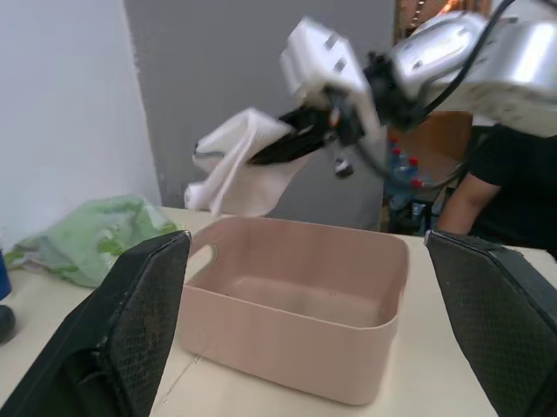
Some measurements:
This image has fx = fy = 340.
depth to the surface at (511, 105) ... 24.3 cm
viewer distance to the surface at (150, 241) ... 8.5 cm
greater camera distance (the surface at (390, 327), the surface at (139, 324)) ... the surface at (390, 327)
